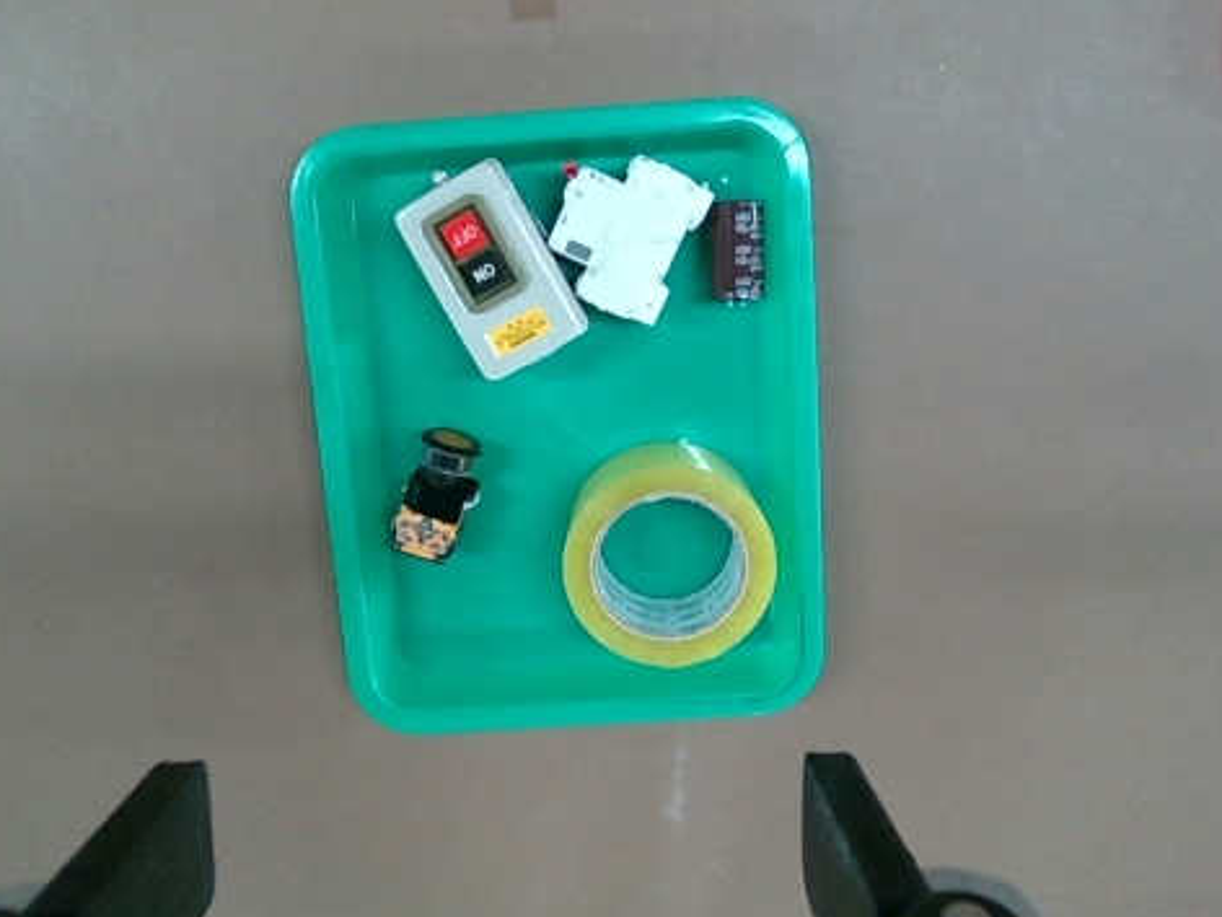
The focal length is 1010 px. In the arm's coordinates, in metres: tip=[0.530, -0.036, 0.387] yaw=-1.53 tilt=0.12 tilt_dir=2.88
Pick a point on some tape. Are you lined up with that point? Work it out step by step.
Tape: pixel (689, 630)
Where the gripper would land: (581, 364)
Error right in the image ≈ 0.055 m
Error up in the image ≈ -0.136 m
Image right, in the arm's axes = (cos(yaw), sin(yaw)) = (cos(-1.53), sin(-1.53)) = (0.041, -0.999)
Image up, in the arm's axes = (-sin(yaw), cos(yaw)) = (0.999, 0.041)
Move = error right × image right + error up × image up = 0.055 × (0.041, -0.999) + (-0.136) × (0.999, 0.041) = (-0.134, -0.061) m
Goal = tip + move = (0.530, -0.036) + (-0.134, -0.061) = (0.396, -0.097) m
Distance to move = √((-0.134)² + (-0.061)²) = 0.147 m
Lined up (within 0.02 m)? 0.147 ≥ 0.02, so no
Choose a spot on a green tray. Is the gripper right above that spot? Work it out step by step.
Green tray: pixel (472, 643)
Where the gripper would land: (581, 364)
Error right in the image ≈ -0.067 m
Error up in the image ≈ -0.163 m
Image right, in the arm's axes = (cos(yaw), sin(yaw)) = (cos(-1.53), sin(-1.53)) = (0.041, -0.999)
Image up, in the arm's axes = (-sin(yaw), cos(yaw)) = (0.999, 0.041)
Move = error right × image right + error up × image up = -0.067 × (0.041, -0.999) + (-0.163) × (0.999, 0.041) = (-0.166, 0.060) m
Goal = tip + move = (0.530, -0.036) + (-0.166, 0.060) = (0.364, 0.024) m
Distance to move = √((-0.166)² + 0.060²) = 0.177 m
Lined up (within 0.02 m)? 0.177 ≥ 0.02, so no
